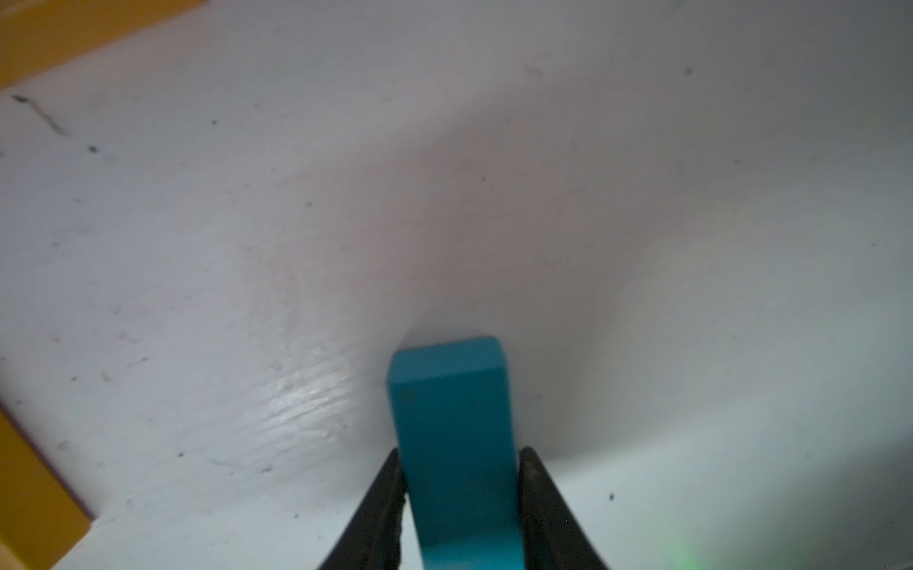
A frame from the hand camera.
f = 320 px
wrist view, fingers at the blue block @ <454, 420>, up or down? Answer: Up.
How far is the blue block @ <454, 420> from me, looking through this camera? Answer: 3.1in.
